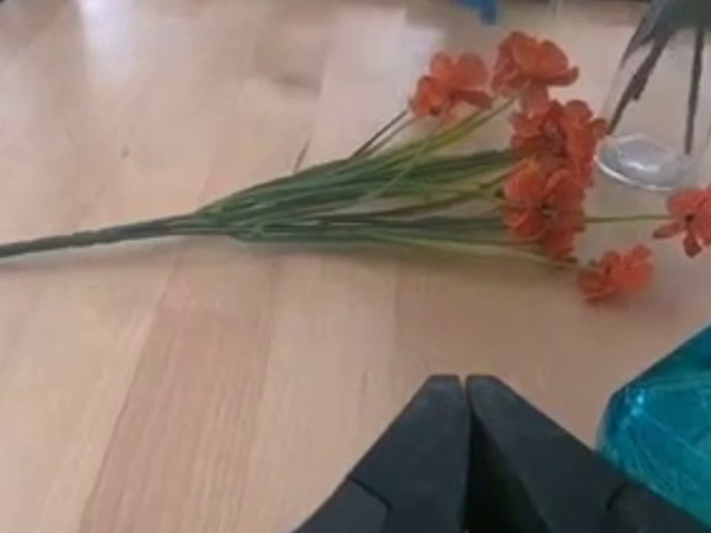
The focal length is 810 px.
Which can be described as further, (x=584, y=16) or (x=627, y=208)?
(x=584, y=16)

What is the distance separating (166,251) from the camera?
35.3cm

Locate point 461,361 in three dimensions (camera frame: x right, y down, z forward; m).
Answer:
(0.041, 0.036, 0.306)

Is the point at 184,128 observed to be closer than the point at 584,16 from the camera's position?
Yes

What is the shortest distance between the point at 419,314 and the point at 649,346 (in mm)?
92

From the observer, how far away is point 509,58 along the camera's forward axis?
0.391m

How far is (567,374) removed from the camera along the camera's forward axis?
303 mm

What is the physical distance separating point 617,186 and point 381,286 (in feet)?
0.494

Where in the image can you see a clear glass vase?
[692, 61]

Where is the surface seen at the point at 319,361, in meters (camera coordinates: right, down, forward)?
(-0.013, 0.035, 0.303)

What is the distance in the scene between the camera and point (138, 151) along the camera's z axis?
1.369 feet

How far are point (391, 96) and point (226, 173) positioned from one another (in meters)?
0.125

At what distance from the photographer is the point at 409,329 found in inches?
12.57

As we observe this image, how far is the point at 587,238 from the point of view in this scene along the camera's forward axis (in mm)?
372

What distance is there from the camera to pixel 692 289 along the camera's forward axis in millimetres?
348

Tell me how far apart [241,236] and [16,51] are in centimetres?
24.3

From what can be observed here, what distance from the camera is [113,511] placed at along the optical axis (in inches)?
9.76

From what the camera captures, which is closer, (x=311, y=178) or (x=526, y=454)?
(x=526, y=454)
